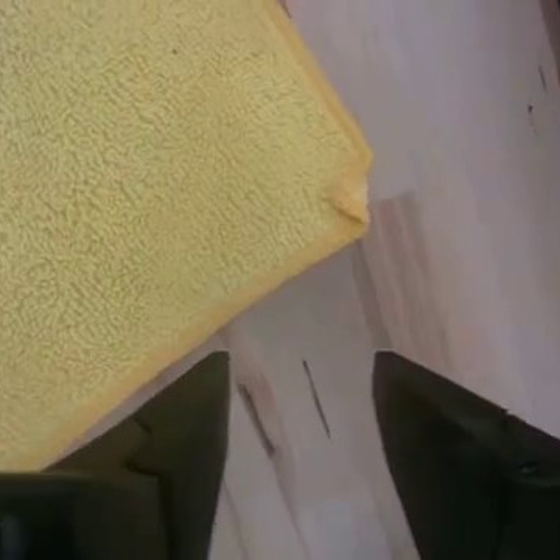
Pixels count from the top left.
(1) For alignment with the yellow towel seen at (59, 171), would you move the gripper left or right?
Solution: Left
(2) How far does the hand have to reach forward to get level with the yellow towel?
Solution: 5.8 cm
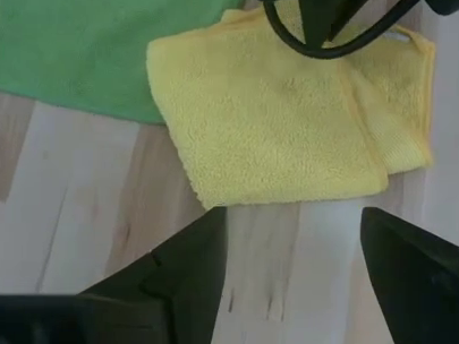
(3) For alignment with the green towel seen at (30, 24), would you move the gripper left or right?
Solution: Left
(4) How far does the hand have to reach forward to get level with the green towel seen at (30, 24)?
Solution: 22.1 cm
